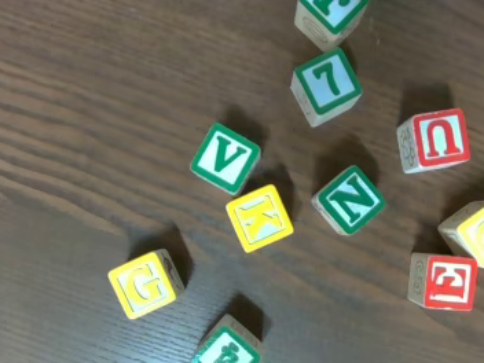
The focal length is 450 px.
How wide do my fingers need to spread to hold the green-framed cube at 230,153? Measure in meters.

0.031 meters.

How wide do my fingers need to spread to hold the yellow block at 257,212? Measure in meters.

0.030 meters.

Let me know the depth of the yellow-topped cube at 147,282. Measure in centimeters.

25.0 centimeters.

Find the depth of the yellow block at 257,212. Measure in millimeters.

250 millimeters.

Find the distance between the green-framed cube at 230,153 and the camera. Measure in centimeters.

24.8 centimeters.

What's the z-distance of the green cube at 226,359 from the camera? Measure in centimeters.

25.3 centimeters.

